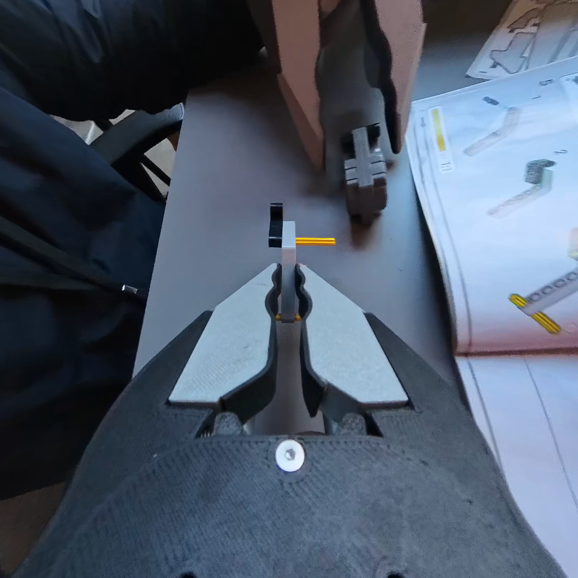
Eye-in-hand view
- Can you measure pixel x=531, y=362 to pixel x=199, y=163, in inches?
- That's roughly 11.5 in.
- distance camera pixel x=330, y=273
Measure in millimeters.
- It's 169 mm away.
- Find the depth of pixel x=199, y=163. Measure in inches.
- Its depth is about 9.6 in.
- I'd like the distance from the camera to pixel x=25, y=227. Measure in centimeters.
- Around 21.8 cm.
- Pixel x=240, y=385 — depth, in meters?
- 0.067 m from the camera.
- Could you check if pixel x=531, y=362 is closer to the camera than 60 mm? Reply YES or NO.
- NO
